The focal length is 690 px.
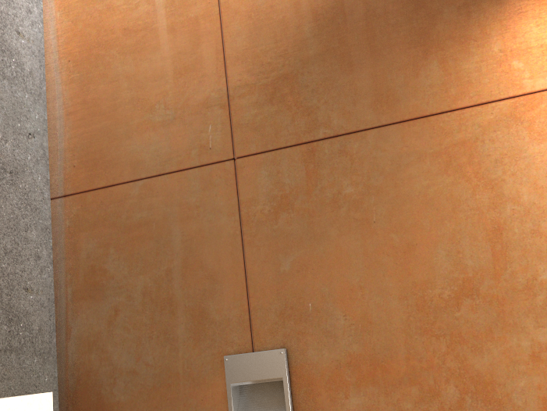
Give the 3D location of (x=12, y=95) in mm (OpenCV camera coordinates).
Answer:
(-976, -410, 2648)

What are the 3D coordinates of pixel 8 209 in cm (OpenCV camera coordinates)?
(-94, 1, 253)

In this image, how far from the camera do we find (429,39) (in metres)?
2.26

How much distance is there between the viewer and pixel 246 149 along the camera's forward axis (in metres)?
2.45

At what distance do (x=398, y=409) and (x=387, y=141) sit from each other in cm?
85

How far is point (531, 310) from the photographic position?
6.57ft

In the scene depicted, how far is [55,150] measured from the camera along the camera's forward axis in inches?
109

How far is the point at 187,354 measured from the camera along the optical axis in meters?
2.41

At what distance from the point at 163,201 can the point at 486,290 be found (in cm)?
118

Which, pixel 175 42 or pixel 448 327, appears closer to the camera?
pixel 448 327

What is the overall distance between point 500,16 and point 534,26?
11cm

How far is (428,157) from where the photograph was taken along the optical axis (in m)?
2.20

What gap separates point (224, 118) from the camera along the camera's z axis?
2503mm

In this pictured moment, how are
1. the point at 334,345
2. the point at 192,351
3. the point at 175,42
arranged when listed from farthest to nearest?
the point at 175,42
the point at 192,351
the point at 334,345

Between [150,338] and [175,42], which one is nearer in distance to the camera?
[150,338]

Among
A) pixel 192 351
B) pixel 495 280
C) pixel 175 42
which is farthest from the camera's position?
pixel 175 42

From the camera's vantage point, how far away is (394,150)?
2.24 meters

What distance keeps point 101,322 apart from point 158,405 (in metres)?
0.38

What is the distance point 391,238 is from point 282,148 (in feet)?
1.64

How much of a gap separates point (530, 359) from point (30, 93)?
206cm

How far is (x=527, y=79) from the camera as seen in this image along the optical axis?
211 centimetres

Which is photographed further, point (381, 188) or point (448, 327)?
point (381, 188)

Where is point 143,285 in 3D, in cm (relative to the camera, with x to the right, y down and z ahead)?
(-47, 29, 252)
